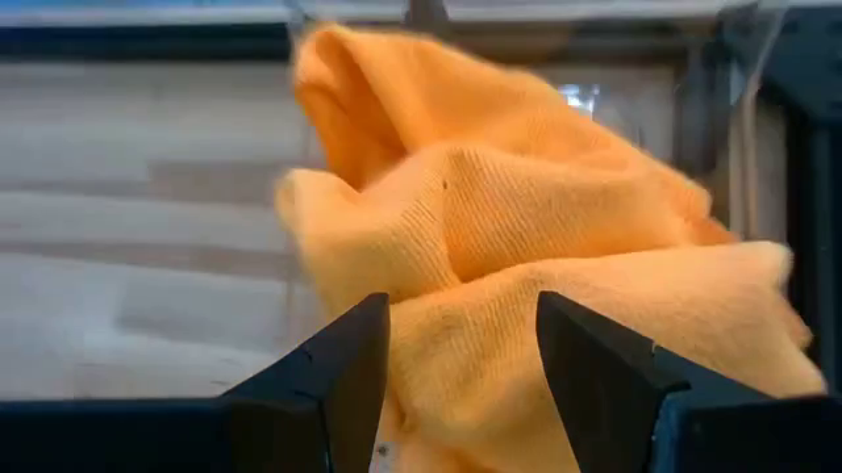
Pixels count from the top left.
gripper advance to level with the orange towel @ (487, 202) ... 4 cm
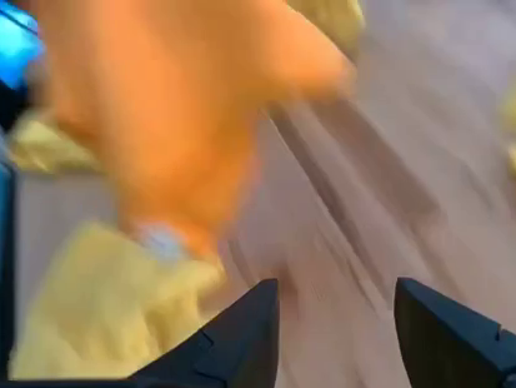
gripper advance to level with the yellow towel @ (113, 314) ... 17 cm
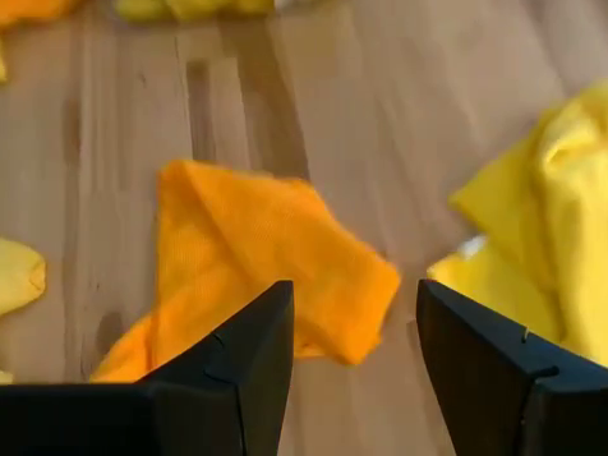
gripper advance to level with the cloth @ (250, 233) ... 16 cm
